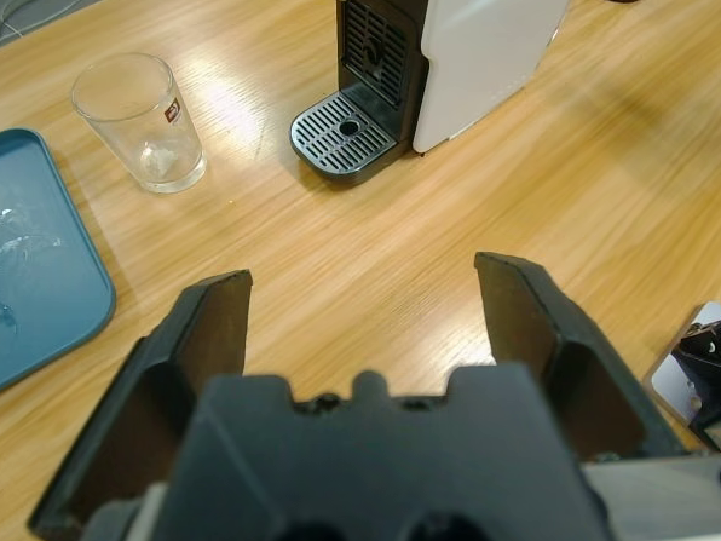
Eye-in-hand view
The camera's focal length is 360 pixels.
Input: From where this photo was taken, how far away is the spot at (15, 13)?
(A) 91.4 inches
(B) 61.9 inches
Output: (B)
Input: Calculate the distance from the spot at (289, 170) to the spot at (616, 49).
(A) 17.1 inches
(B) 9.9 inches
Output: (A)
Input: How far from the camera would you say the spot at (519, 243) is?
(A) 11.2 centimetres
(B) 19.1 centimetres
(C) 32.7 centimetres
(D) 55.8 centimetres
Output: (C)
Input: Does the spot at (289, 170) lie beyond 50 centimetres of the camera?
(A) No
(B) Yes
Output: (A)
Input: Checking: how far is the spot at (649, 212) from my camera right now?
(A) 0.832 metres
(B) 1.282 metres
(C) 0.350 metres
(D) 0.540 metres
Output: (C)
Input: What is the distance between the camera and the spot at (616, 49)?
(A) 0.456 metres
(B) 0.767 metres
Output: (A)
